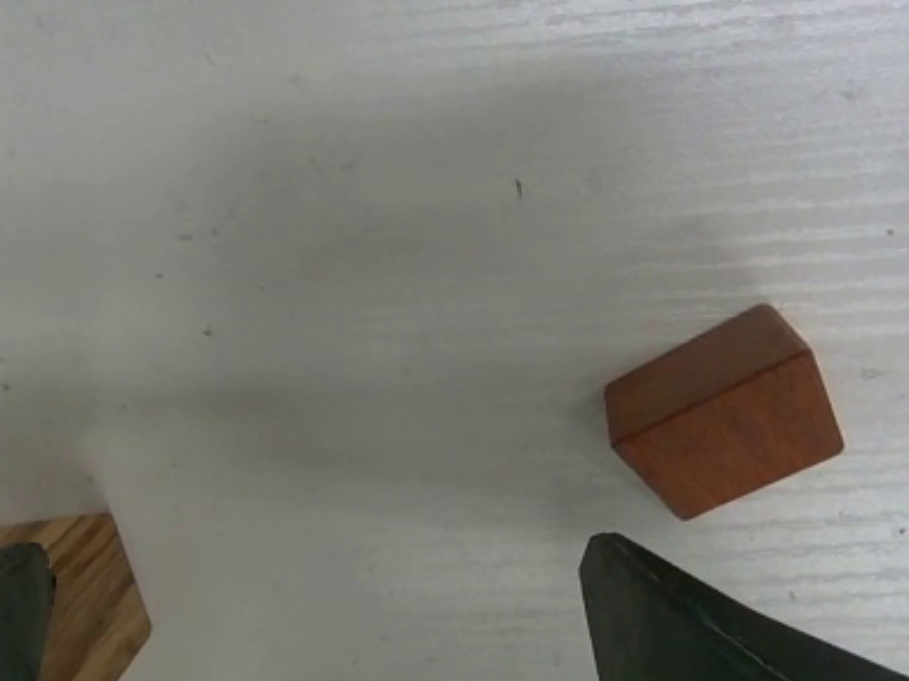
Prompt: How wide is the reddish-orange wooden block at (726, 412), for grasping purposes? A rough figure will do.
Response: Approx. 1 inch.

